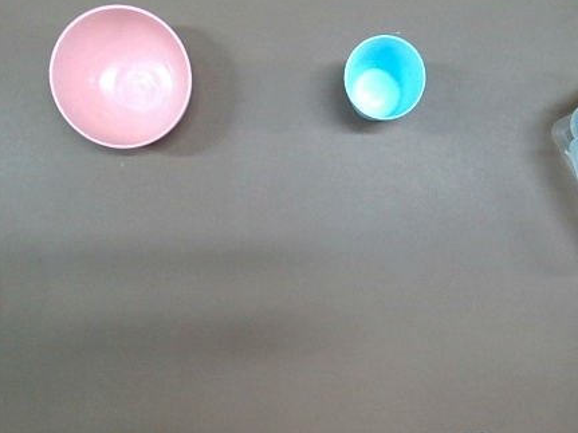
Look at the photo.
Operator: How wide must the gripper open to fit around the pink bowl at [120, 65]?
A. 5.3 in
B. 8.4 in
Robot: A
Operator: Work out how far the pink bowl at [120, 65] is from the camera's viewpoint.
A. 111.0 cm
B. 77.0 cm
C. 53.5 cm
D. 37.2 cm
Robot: C
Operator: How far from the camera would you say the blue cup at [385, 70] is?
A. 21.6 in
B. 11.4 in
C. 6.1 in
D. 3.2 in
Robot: A
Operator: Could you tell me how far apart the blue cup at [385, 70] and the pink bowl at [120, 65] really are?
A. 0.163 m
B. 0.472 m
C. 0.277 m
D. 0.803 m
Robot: C
